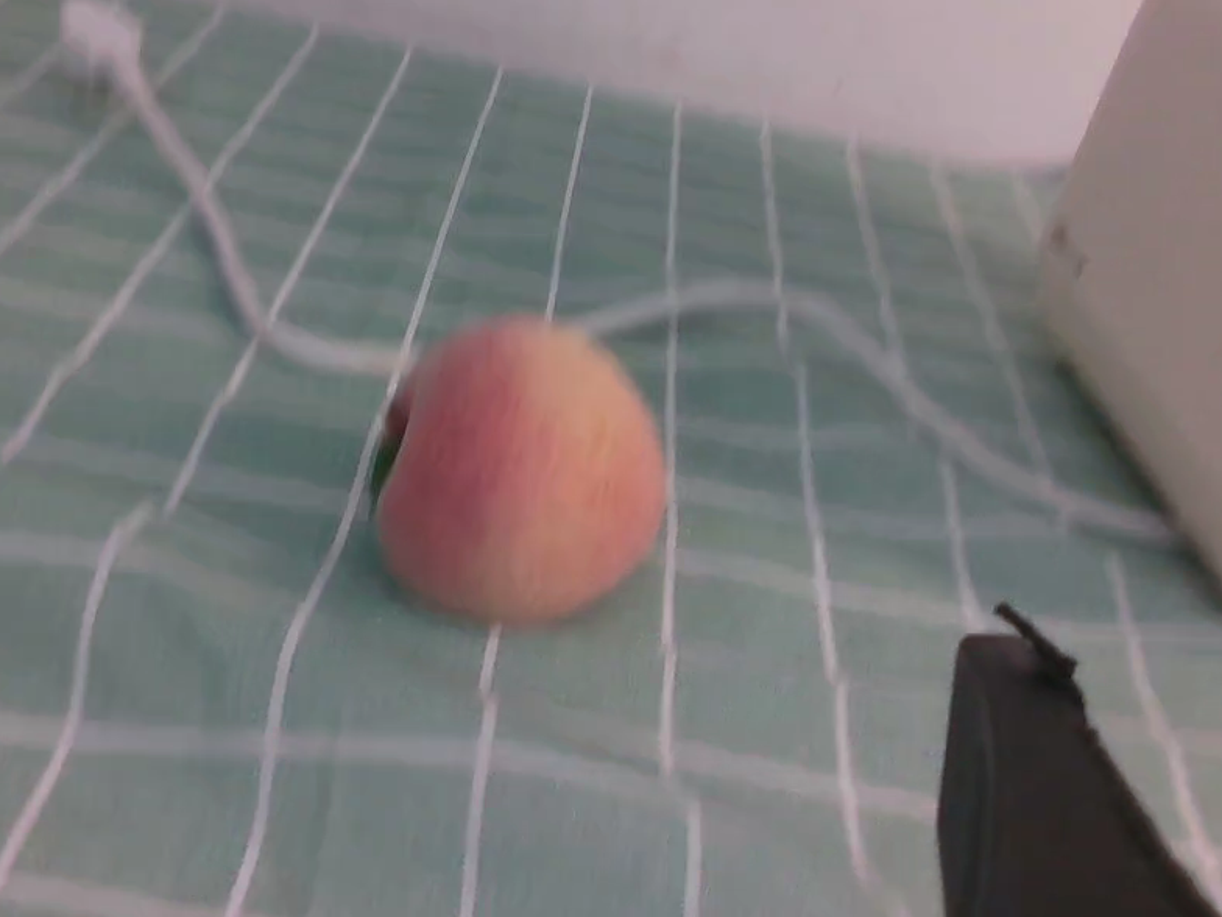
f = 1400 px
<question>Could a parallel gripper set to 100 millimetres close around the peach?</question>
<answer>Yes</answer>
